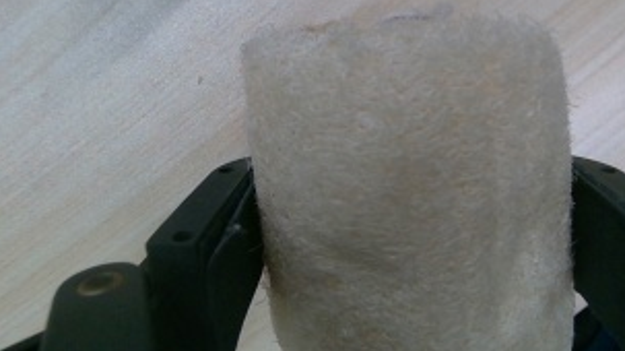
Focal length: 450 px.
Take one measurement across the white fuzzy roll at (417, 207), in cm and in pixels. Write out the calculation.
Physical span ≈ 5.6 cm
Opposite edges: (262, 214), (569, 202)
Span in the image = √((569 - 262)² + (214 - 202)²) = 307 px
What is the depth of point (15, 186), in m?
0.133
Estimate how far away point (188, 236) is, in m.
0.068
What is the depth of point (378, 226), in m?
0.071
